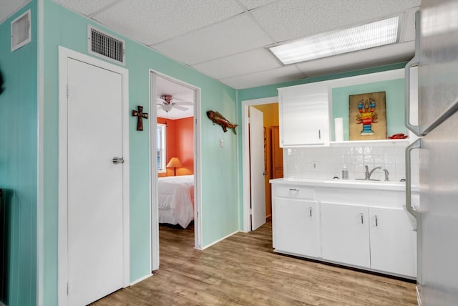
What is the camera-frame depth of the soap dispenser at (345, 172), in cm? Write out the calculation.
Edges: (344, 165), (345, 179)
Real span across the line of sight ~ 18.9 cm
Span in pixels = sqrt((345 - 344)**2 + (179 - 165)**2) = 14 px
Focal length ~ 250 px
Depth = focal length * real span / span in pixels = 250 * 18.9 / 14 = 337.5 cm
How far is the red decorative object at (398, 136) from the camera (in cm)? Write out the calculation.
Edges: (388, 136), (407, 136)
Real span across the line of sight ~ 22.3 cm
Span in pixels = 407 - 388 = 19 px
Depth = focal length * real span / span in pixels = 250 * 22.3 / 19 = 293.4 cm
